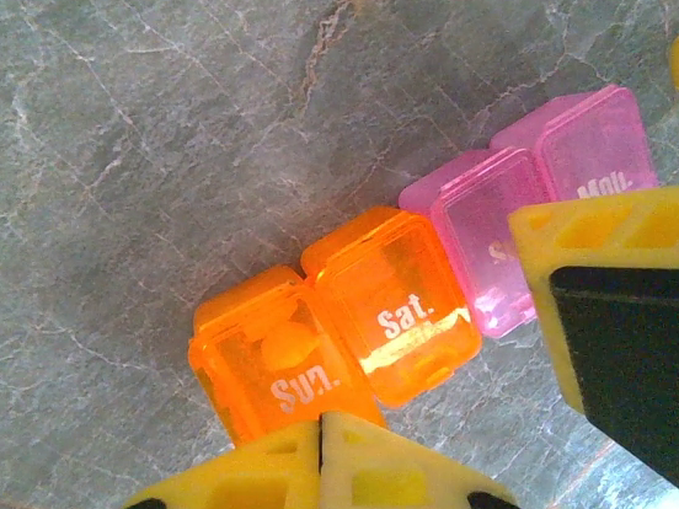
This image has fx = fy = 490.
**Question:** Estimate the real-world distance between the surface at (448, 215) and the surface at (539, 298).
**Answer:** 3.4 cm

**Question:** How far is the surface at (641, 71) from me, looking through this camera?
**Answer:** 14.0 cm

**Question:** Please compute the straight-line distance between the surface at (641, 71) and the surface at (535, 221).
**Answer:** 7.9 cm

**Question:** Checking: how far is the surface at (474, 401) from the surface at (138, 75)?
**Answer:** 12.6 cm

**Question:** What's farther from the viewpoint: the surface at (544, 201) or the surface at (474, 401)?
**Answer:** the surface at (474, 401)

